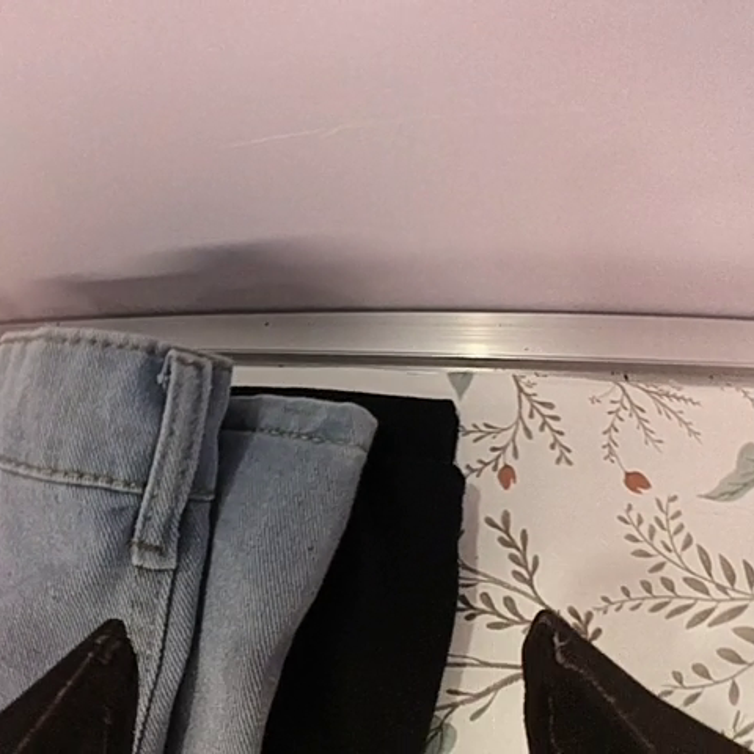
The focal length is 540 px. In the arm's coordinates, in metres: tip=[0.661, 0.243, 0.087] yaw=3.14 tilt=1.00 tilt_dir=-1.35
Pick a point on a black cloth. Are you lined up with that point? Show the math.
Black cloth: pixel (362, 674)
Going straight down, the gripper lands at: (386, 648)
Gap right in the picture ≈ -0.007 m
Gap up in the picture ≈ -0.007 m
Picture right, in the arm's axes = (cos(yaw), sin(yaw)) = (cos(3.14), sin(3.14)) = (-1.000, 0.002)
Picture up, in the arm's axes = (-sin(yaw), cos(yaw)) = (-0.002, -1.000)
Move = gap right · picture right + gap up · picture up = -0.007 · (-1.000, 0.002) + (-0.007) · (-0.002, -1.000) = (0.007, 0.007) m
Target = tip + move = (0.661, 0.243) + (0.007, 0.007) = (0.668, 0.250) m
Distance to move = √(0.007² + 0.007²) = 0.010 m
Lined up (within 0.02 m)? 0.010 < 0.02, so yes
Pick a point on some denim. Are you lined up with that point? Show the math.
Denim: pixel (58, 479)
Going straight down, the gripper lands at: (386, 648)
Gap right in the picture ≈ -0.074 m
Gap up in the picture ≈ 0.041 m
Picture right, in the arm's axes = (cos(yaw), sin(yaw)) = (cos(3.14), sin(3.14)) = (-1.000, 0.002)
Picture up, in the arm's axes = (-sin(yaw), cos(yaw)) = (-0.002, -1.000)
Move = gap right · picture right + gap up · picture up = -0.074 · (-1.000, 0.002) + 0.041 · (-0.002, -1.000) = (0.074, -0.041) m
Target = tip + move = (0.661, 0.243) + (0.074, -0.041) = (0.735, 0.202) m
Distance to move = √(0.074² + (-0.041)²) = 0.085 m
Lined up (within 0.02 m)? 0.085 ≥ 0.02, so no
